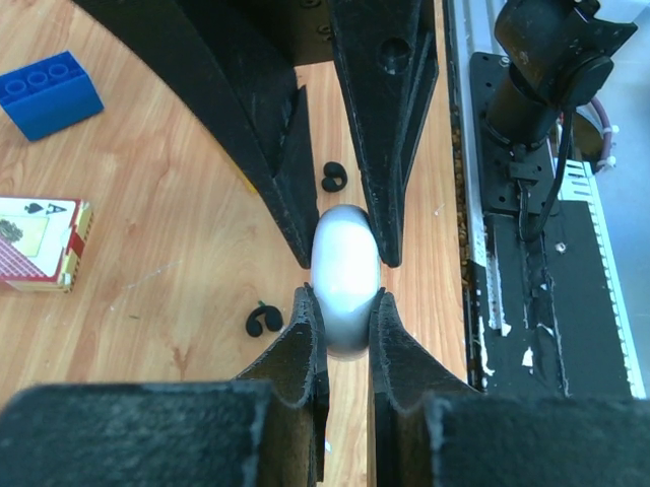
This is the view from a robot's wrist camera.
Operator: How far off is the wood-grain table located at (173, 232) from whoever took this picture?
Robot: 0.349 m
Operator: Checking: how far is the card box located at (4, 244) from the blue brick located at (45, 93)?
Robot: 0.121 m
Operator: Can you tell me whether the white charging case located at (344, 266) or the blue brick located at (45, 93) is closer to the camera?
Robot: The white charging case
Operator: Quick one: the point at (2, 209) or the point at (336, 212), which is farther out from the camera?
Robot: The point at (2, 209)
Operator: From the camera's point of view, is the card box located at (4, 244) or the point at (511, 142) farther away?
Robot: The point at (511, 142)
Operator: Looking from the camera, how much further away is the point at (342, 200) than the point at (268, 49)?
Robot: 0.232 m
